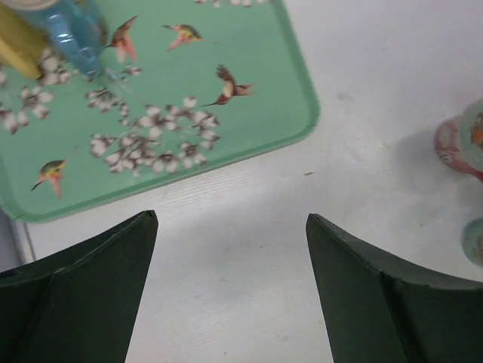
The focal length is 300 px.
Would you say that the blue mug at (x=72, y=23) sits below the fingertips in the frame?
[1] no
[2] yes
1
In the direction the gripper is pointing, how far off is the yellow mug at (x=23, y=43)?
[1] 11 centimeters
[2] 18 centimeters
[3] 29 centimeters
3
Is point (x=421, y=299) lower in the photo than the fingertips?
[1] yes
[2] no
1
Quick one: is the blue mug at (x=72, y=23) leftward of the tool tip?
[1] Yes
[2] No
1
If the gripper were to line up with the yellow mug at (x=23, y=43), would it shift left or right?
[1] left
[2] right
1
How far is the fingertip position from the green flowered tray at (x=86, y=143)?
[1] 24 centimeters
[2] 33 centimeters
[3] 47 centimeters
2
